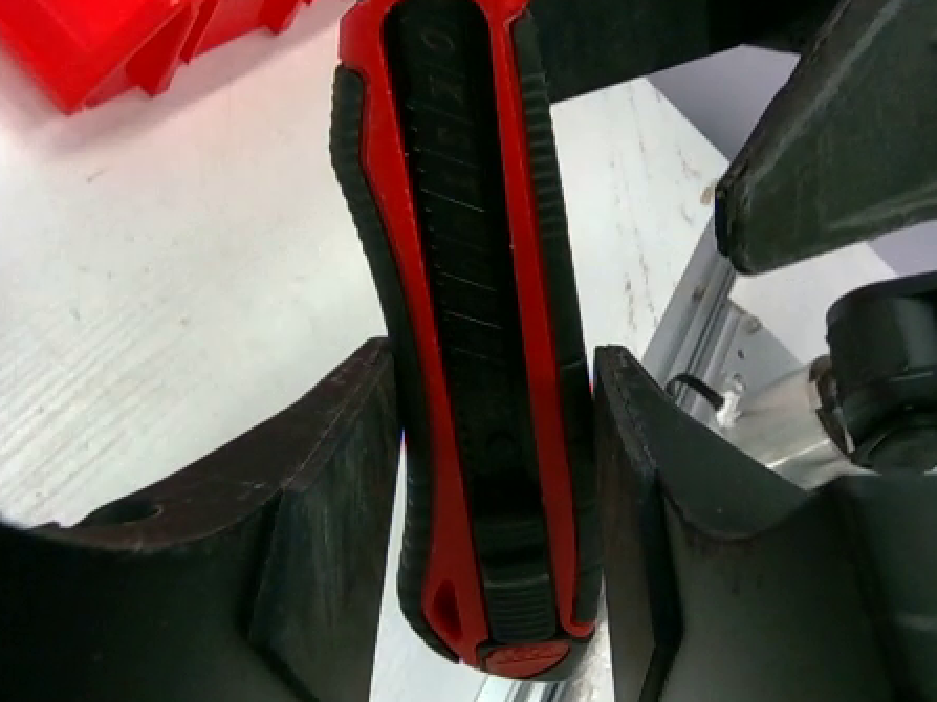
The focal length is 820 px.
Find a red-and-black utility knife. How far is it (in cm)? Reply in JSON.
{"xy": [441, 124], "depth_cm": 11.7}
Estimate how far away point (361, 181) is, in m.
0.119
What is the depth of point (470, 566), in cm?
13.7
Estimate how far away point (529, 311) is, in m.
0.126
